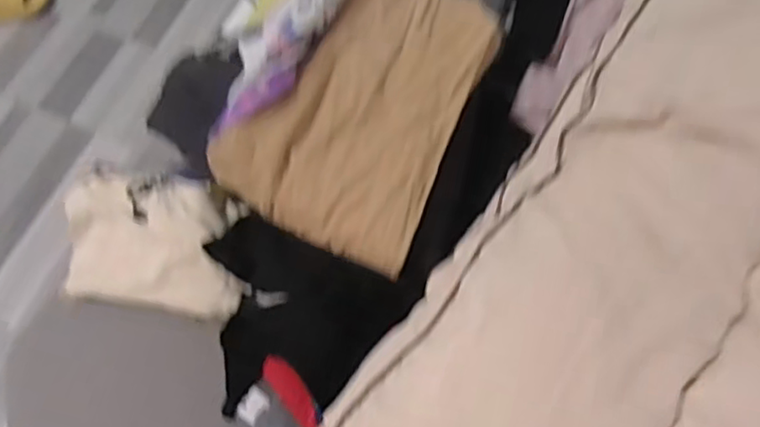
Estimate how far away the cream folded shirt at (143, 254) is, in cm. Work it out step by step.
Edges: (63, 287), (245, 287)
Actual span ~ 19.9 cm
Span in the image = 245 - 63 = 182 px
Focal length ~ 650 px
Depth = focal length * actual span / span in the image = 650 * 19.9 / 182 = 71.1 cm
